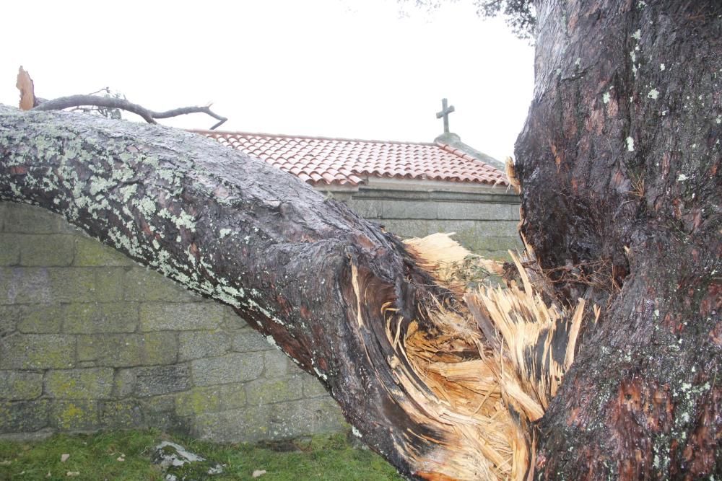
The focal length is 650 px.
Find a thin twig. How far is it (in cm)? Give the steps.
Location: (125, 107)
Endpoints: (35, 107), (227, 118)
Apparent size = sqrt((227 - 35)**2 + (118 - 107)**2) = 192 px
Physical size ~ 87.9 cm
Depth = focal length * physical size / apparent size = 650 * 87.9 / 192 = 297.6 cm
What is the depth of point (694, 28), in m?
2.074
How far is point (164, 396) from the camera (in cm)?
461.7
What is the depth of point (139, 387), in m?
4.575
